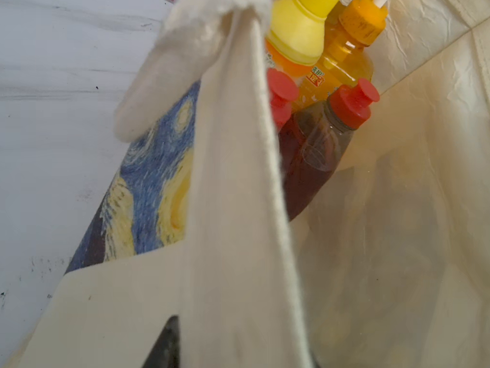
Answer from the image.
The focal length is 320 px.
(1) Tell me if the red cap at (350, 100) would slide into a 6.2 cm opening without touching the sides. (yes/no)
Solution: yes
